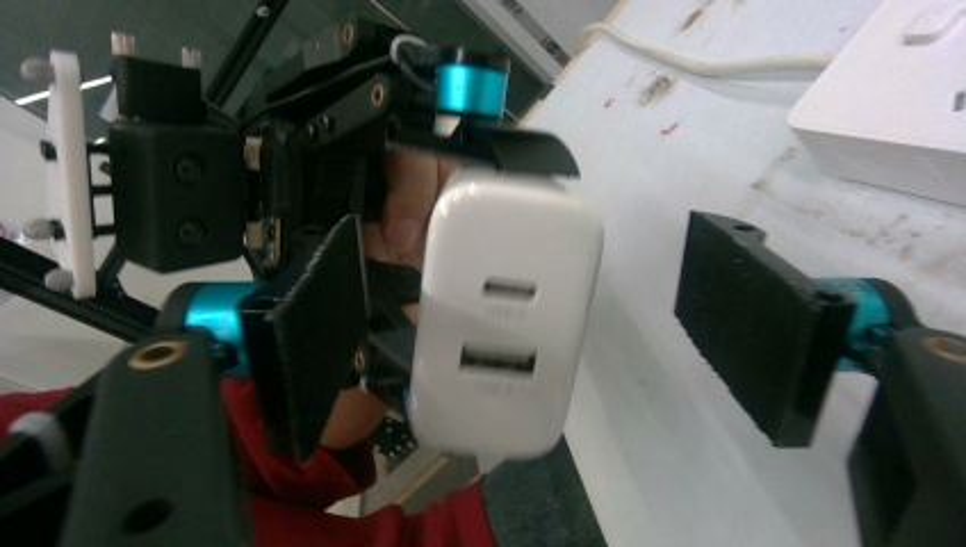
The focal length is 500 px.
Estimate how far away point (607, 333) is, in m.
0.25
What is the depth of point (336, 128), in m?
0.14
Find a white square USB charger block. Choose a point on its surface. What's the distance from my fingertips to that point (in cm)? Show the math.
Where the fingertips would meet: at (521, 301), depth ≈ 11.2 cm
White square USB charger block: at (513, 240), depth ≈ 8.4 cm
Forward = object depth - fingertip depth = 8.4 - 11.2 = -2.8 cm
Right of the fingertips ≈ -0.4 cm
Down from the fingertips ≈ -1.2 cm
Distance = sqrt(forward^2 + right^2 + down^2) = sqrt((-2.8)^2 + (-0.4)^2 + (-1.2)^2) = 3.1 cm
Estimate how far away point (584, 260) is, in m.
0.09
